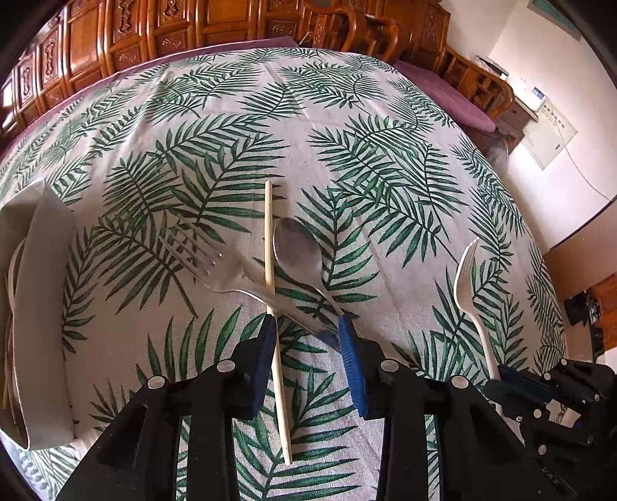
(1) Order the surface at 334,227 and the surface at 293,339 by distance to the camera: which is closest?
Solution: The surface at 293,339
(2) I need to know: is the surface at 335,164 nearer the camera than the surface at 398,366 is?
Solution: No
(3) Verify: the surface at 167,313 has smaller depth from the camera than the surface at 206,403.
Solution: No
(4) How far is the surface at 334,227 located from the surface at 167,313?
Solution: 0.128 meters
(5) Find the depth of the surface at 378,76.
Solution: 0.342 meters
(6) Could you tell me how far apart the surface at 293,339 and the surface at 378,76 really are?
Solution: 0.480 meters
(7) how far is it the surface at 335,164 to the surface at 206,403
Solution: 0.200 meters
